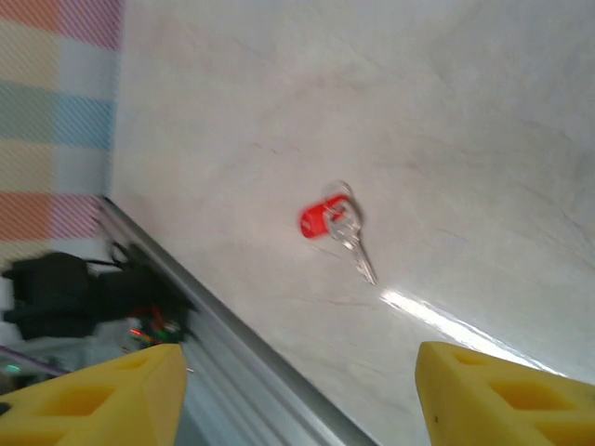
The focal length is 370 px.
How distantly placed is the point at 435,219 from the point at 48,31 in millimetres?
667

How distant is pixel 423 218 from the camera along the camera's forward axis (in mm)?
189

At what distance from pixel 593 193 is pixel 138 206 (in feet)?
1.67

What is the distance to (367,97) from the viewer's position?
216 millimetres

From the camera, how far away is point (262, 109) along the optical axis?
0.29 meters

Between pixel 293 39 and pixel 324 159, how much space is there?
0.10 m

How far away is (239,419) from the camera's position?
321mm

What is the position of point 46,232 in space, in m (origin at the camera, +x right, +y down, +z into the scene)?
(-0.443, 0.015, 0.649)

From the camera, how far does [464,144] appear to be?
0.17 metres

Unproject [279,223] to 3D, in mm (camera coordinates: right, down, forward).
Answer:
(-10, -1, 279)

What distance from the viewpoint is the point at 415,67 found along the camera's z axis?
0.632 feet

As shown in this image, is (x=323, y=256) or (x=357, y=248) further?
(x=323, y=256)

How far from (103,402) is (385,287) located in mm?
167

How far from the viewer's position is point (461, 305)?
0.573 ft

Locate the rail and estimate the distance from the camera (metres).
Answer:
(233,373), 0.325 metres

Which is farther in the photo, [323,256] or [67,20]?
[67,20]

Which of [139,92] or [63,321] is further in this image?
[139,92]

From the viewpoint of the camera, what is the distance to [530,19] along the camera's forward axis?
15.2 centimetres
